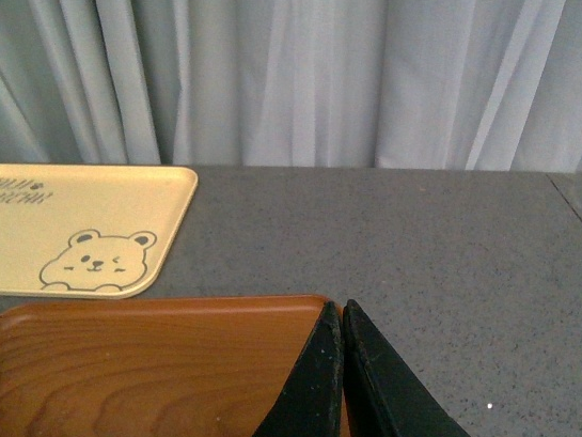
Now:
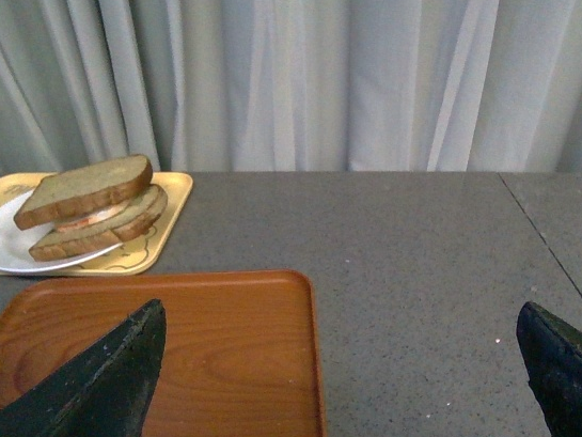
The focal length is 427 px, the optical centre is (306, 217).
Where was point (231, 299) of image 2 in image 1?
[248, 332]
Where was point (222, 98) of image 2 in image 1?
[234, 83]
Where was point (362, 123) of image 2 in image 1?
[396, 115]
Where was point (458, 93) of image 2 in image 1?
[511, 82]
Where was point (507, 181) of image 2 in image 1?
[558, 183]
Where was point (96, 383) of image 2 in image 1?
on the gripper
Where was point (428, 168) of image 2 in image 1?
[467, 166]
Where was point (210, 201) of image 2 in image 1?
[219, 202]
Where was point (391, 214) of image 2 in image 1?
[429, 222]
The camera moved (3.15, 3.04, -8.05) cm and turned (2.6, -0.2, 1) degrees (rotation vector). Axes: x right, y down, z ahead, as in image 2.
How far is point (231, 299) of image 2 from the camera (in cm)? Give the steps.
Same point in image 1: (248, 332)
Lens distortion: small
Corrected for the turn = (248, 332) rotated by (-2.6, 0.2, -1) degrees = (251, 354)
Disparity in y = 354 - 299 = 55 px
Pixels from centre = 354 - 217 = 137 px
Depth = (focal length * move down - pixels from centre * move ahead) / disparity = (427 * 3.04 - 137 * (-8.05)) / 55 = (1298.08 - (-1102.85)) / 55 = 2400.93 / 55 = 43.7 cm
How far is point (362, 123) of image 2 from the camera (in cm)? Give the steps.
Same point in image 1: (396, 115)
Lens distortion: small
Corrected for the turn = (396, 115) rotated by (-2.6, 0.2, -1) degrees = (395, 134)
Disparity in x = 395 - 362 = 33 px
Pixels from centre = 395 - 306 = 89 px
Depth = (focal length * move right - pixels from centre * move ahead) / disparity = (427 * 3.15 - 89 * (-8.05)) / 33 = (1345.05 - (-716.45)) / 33 = 2061.5 / 33 = 62.5 cm
